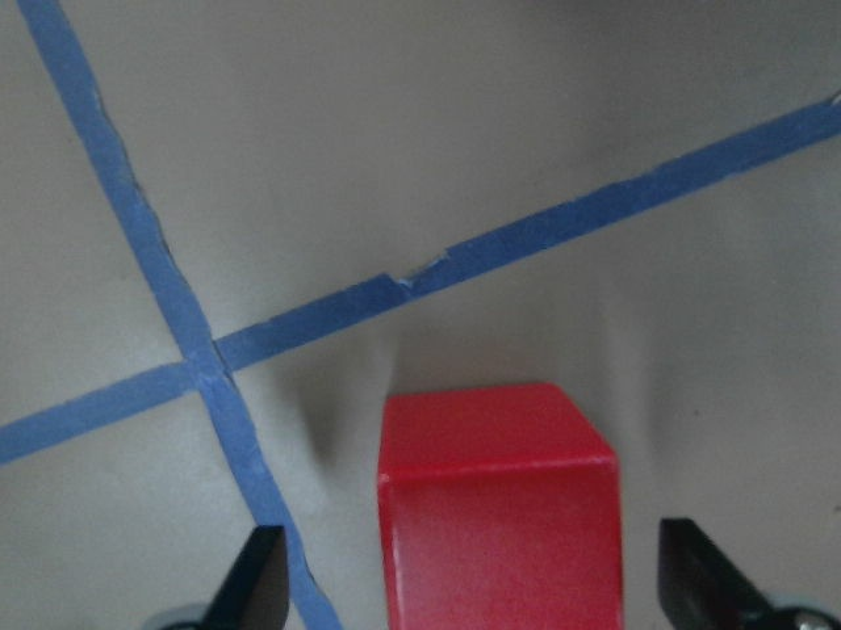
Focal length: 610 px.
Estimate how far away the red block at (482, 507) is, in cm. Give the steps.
Physical size ≈ 4.7 cm
Edge pixels: (380, 507), (618, 507)
Apparent size = 618 - 380 = 238 px
Depth = focal length × physical size / apparent size = 610 × 4.7 / 238 = 12.0 cm
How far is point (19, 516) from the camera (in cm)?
16.8
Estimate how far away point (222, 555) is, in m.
0.173
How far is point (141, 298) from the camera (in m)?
0.159
